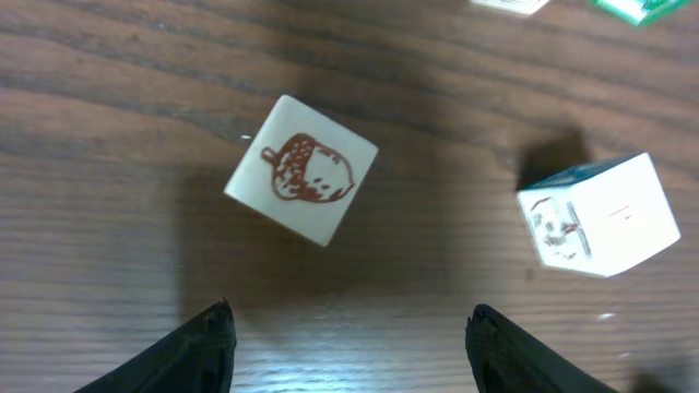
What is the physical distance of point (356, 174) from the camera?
0.311 ft

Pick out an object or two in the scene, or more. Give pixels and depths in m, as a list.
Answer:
- acorn block [303, 169]: 0.093 m

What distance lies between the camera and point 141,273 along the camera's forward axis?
112mm

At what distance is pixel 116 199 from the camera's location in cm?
11.3

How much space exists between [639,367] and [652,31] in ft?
0.48

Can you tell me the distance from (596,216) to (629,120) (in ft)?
0.23

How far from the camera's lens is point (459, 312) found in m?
0.13

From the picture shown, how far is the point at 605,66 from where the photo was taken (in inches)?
5.91

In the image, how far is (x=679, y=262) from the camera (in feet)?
0.49

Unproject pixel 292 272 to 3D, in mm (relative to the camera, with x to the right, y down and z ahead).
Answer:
(-20, 25, 121)

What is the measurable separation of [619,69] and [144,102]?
18.9 centimetres

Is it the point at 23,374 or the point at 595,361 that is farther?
the point at 595,361

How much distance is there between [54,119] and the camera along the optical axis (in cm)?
11.1

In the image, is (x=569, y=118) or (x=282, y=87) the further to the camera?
(x=569, y=118)

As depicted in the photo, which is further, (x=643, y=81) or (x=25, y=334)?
(x=643, y=81)

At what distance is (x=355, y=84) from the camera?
0.423 ft

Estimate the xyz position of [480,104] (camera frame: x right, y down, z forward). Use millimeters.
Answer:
(50, -36, 138)
